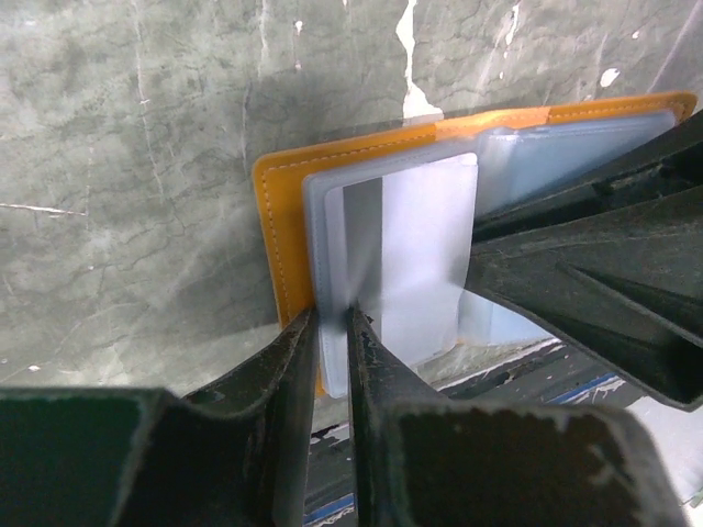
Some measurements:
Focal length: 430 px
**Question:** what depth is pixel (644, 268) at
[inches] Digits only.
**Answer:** 4.6

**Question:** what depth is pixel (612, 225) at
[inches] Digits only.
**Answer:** 4.6

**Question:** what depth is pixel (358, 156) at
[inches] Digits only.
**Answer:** 5.0

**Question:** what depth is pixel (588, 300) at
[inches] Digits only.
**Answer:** 5.2

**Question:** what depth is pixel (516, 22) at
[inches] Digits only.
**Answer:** 5.1

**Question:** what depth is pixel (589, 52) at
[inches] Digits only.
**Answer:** 5.8

